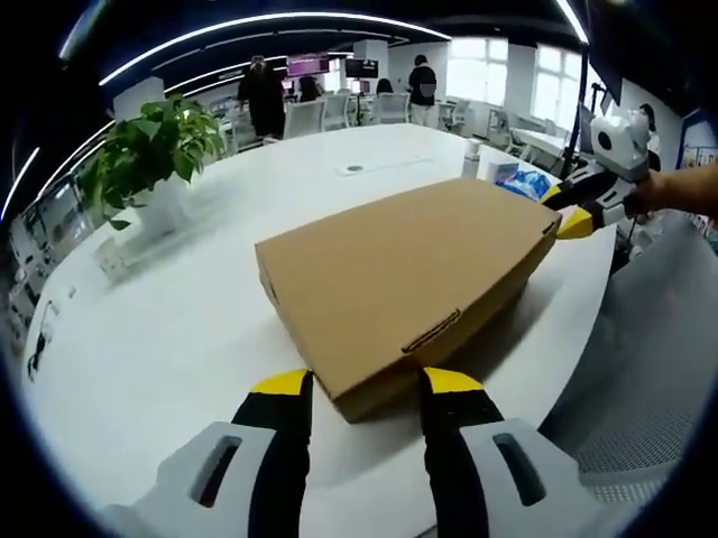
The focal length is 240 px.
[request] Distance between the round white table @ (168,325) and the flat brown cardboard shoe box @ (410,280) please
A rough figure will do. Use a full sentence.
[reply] Measured point to point, the round white table @ (168,325) and the flat brown cardboard shoe box @ (410,280) are 12 inches apart.
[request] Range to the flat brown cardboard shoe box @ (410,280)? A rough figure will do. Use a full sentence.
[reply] The distance between the camera and the flat brown cardboard shoe box @ (410,280) comes out to 5 inches.
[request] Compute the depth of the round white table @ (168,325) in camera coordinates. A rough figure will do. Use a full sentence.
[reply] The photo places the round white table @ (168,325) at a depth of 9 inches.
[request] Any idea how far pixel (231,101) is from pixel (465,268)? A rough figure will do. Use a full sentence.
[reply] The real-world distance between pixel (231,101) and pixel (465,268) is approximately 269 inches.
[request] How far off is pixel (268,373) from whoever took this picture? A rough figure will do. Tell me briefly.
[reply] From the lens, pixel (268,373) is about 8 inches away.
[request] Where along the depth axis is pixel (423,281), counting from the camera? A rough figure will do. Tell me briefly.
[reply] Pixel (423,281) lies at roughly 5 inches from the camera.
